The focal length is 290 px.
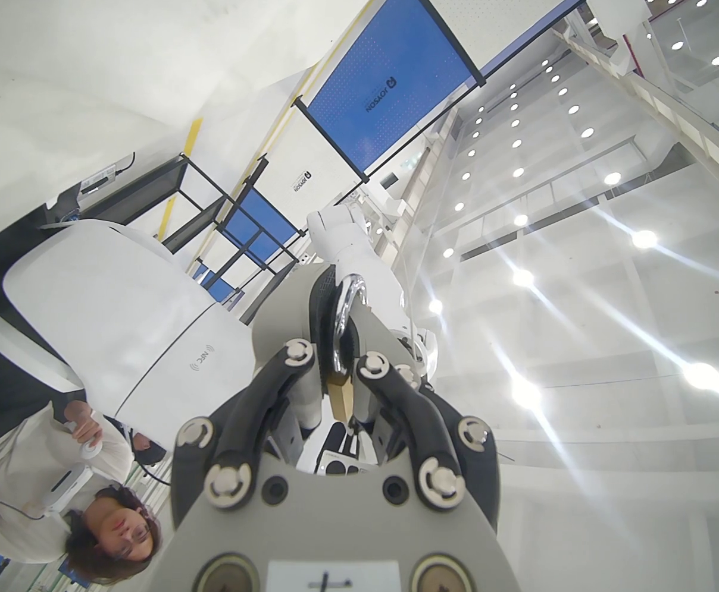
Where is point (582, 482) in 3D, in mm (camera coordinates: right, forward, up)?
(4564, 5699, -3801)

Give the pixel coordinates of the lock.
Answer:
(341, 396)

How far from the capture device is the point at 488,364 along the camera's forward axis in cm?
782.9

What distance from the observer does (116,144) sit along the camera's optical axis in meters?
0.219

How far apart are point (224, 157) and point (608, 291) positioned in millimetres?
8372

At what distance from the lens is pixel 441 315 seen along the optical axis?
29.101 ft

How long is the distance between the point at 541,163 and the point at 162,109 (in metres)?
10.653

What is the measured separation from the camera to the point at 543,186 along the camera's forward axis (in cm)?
830.7

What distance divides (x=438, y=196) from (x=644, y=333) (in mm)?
6822

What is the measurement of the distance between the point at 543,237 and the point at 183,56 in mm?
9415

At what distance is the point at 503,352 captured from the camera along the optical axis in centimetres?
773.8

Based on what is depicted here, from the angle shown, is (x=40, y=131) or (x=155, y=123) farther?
(x=155, y=123)

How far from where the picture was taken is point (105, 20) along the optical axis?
0.119 meters

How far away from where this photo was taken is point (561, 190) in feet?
26.239

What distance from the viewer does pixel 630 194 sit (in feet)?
22.965

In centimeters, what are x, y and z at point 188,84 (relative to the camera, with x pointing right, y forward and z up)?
(-14.7, 22.6, 18.3)

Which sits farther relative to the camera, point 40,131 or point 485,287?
point 485,287

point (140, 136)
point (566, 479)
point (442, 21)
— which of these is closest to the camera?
point (140, 136)
